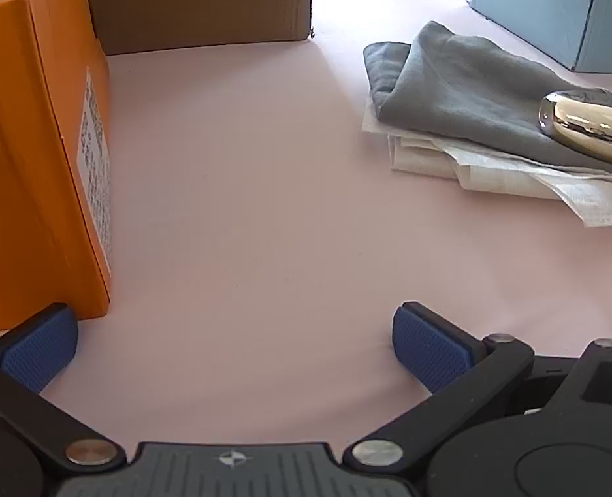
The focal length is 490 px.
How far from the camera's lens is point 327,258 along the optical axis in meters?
0.179

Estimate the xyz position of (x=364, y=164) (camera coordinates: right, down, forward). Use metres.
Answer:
(0.028, -0.038, 0.225)

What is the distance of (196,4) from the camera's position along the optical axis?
292 millimetres

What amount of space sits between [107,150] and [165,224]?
0.051 metres

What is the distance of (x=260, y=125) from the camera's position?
0.801 ft

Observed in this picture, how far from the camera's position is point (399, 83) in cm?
22.8

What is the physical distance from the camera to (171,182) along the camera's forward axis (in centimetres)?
20.4

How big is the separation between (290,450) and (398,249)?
13.0 centimetres

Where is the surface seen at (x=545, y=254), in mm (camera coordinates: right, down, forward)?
(101, 5, 190)

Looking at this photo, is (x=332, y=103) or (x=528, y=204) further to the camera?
(x=332, y=103)

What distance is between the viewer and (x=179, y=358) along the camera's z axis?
14.3 cm

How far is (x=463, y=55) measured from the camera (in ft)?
0.859

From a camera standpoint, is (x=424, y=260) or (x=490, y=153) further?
(x=490, y=153)

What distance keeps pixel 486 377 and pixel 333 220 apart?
0.385 feet

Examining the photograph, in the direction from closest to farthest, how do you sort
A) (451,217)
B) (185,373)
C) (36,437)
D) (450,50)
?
(36,437) < (185,373) < (451,217) < (450,50)

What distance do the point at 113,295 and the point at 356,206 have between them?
0.338 feet

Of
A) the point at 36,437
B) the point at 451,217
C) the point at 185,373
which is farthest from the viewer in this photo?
the point at 451,217

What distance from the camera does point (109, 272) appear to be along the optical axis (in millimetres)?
160

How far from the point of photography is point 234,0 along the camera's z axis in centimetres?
29.8

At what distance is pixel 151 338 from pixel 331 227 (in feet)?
0.268

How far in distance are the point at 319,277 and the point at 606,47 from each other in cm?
35.9

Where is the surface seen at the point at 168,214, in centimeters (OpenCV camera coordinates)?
(-5.4, -1.3, 19.0)
